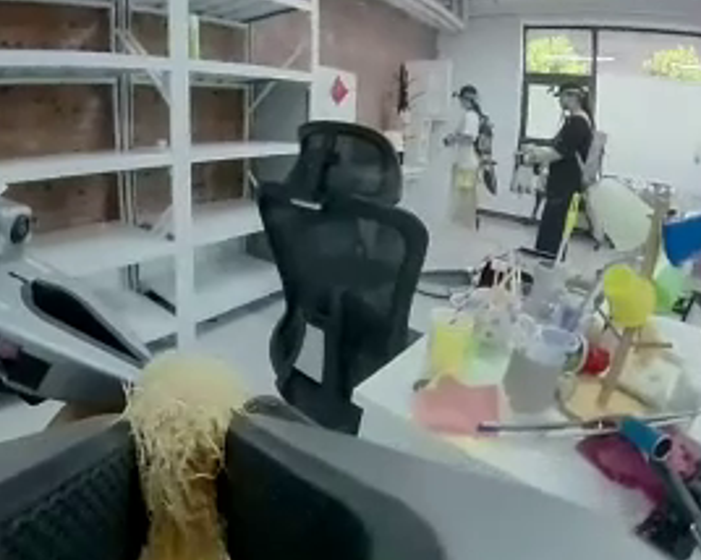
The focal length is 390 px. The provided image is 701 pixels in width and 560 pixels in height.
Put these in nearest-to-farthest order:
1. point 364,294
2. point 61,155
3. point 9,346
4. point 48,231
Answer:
point 9,346
point 364,294
point 61,155
point 48,231

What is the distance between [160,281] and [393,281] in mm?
1497

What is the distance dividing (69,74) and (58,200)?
60.0 cm

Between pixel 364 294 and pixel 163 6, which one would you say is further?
pixel 163 6

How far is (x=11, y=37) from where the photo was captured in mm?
996

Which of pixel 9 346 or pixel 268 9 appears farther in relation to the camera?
pixel 268 9

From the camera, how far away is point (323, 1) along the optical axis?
2.40 m

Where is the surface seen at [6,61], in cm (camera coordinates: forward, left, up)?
(76.1, 100.1, 66.1)

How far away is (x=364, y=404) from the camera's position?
2.082ft

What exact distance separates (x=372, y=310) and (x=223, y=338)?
3.788 feet

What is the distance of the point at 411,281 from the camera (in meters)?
0.85

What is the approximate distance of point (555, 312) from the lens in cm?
76.2

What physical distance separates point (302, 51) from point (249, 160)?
2.345 feet

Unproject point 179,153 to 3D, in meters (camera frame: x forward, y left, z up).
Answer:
(1.363, 0.639, 0.488)

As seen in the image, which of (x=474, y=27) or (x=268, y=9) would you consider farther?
(x=474, y=27)

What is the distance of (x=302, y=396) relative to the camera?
110.1 cm

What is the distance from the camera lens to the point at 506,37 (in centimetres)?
361.4

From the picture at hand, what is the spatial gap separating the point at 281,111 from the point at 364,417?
6.151 feet

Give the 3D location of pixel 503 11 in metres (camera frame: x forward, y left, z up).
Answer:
(3.522, -1.694, 2.491)

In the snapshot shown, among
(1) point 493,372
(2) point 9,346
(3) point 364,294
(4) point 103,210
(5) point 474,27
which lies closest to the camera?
(2) point 9,346

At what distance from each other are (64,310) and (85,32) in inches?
71.66

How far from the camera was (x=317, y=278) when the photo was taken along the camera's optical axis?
976 mm

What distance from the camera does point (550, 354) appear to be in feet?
2.01
